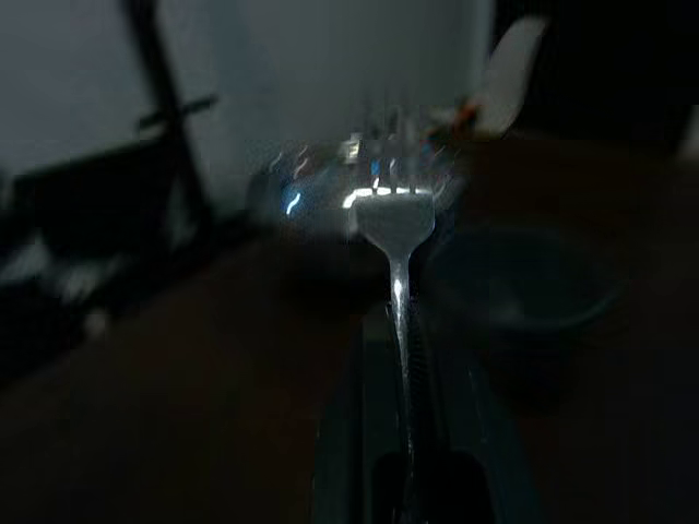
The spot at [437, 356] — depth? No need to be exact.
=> About 9 centimeters.
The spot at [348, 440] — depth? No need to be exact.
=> About 7 centimeters.
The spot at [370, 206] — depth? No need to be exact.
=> About 14 centimeters.
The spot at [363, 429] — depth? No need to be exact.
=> About 7 centimeters.
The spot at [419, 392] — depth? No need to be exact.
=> About 8 centimeters.
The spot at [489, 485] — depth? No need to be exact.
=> About 6 centimeters.
